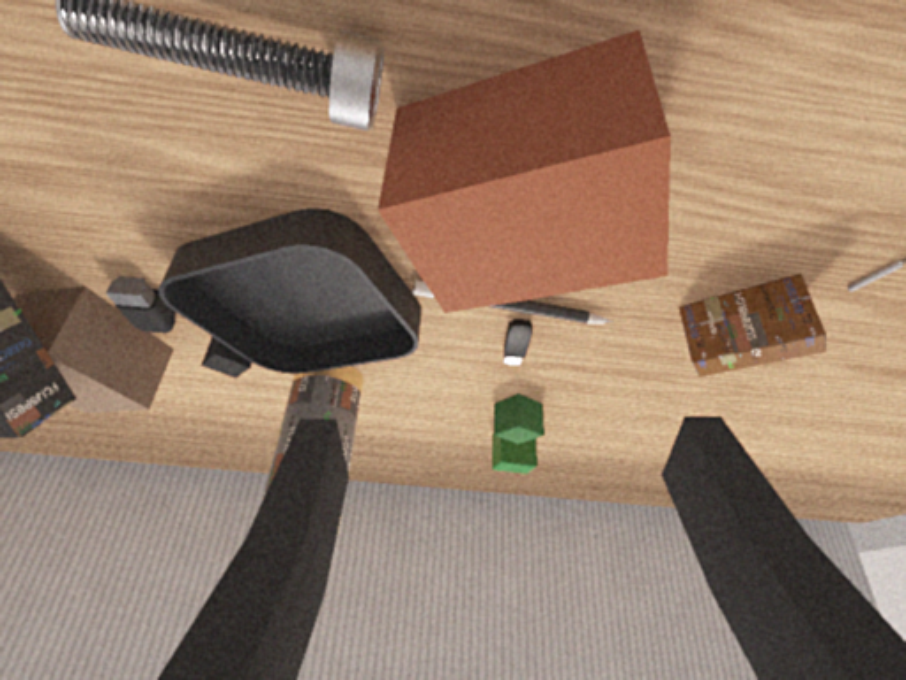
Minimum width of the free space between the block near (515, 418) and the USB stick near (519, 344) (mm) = 64 millimetres
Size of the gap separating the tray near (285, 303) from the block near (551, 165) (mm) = 47 millimetres
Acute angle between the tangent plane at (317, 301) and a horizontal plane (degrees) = 0 deg
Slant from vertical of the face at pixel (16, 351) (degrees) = 0 deg
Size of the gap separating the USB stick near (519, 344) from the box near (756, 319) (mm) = 92 millimetres
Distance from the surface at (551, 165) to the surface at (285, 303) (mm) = 224 millimetres
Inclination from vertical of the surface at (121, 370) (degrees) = 0 deg
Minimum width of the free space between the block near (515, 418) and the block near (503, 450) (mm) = 34 millimetres
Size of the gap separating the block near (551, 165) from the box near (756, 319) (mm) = 113 millimetres
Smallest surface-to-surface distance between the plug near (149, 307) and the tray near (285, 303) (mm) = 24 millimetres
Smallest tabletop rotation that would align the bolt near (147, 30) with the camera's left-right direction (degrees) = 13 deg
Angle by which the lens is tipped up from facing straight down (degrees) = 59 deg
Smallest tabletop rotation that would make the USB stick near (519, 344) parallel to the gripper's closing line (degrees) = 89 deg
